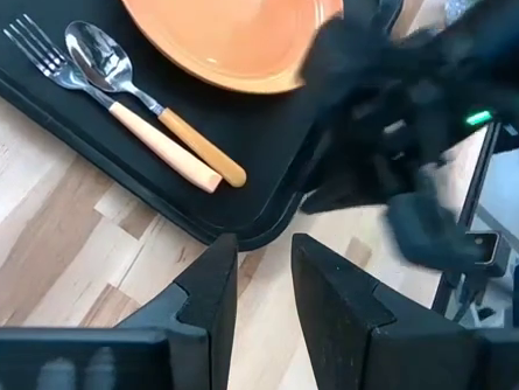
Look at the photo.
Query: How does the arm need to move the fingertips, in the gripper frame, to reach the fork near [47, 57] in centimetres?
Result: Approximately 16 cm to the left, 5 cm up and 23 cm forward.
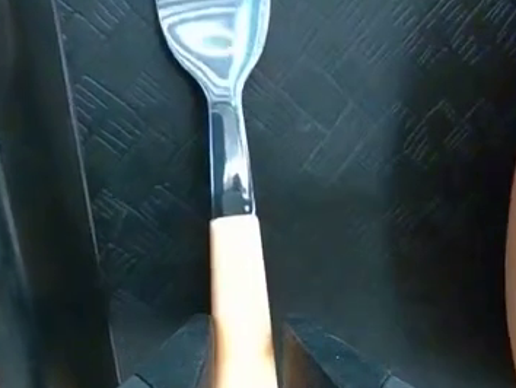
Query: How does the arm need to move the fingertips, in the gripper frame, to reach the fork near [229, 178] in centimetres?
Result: Approximately 1 cm to the left, 4 cm up and 0 cm forward.
